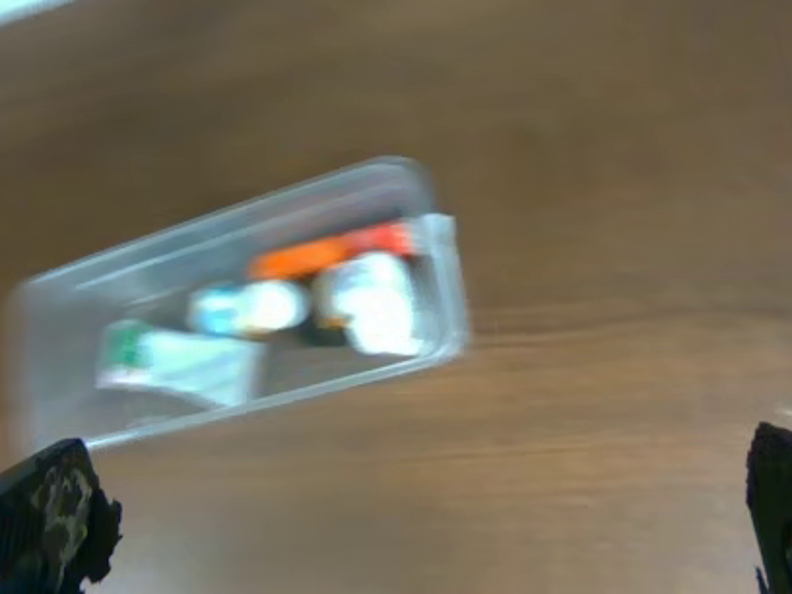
Q: camera to the container near (132, 282) distance pls
Measure in inches. Answer in JSON.
A: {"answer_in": 20.0}
Q: How long would the container near (132, 282) be if I held it up to a ruler, in inches? Answer in JSON.
A: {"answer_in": 13.3}
